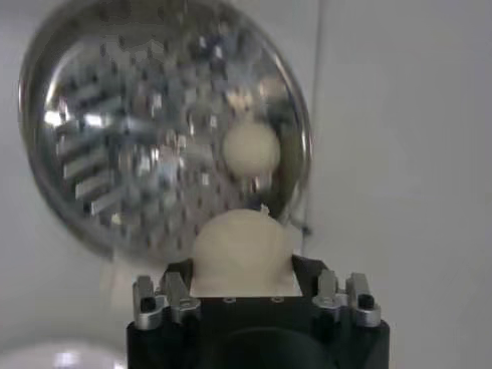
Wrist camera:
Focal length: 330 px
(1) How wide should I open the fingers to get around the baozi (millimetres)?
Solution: 69 mm.
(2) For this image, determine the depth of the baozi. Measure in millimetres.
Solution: 401 mm.
